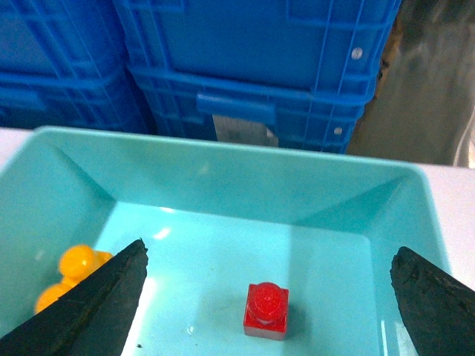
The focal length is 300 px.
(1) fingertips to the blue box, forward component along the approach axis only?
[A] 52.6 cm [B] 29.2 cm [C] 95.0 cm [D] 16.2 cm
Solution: B
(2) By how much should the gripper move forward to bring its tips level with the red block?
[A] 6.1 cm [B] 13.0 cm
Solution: A
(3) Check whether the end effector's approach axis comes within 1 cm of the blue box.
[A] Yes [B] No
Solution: B
